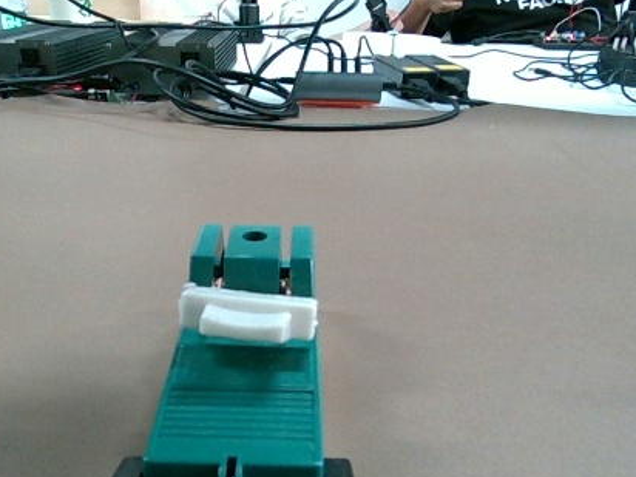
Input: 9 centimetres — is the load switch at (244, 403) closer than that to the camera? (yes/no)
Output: No.
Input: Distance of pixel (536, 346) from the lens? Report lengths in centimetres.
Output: 23.6 centimetres.
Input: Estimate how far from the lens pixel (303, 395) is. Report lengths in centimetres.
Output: 15.6 centimetres.
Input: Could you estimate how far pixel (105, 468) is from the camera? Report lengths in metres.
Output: 0.167 metres.
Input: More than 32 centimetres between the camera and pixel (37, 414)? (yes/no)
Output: No.
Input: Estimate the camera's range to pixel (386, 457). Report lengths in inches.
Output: 6.9 inches.
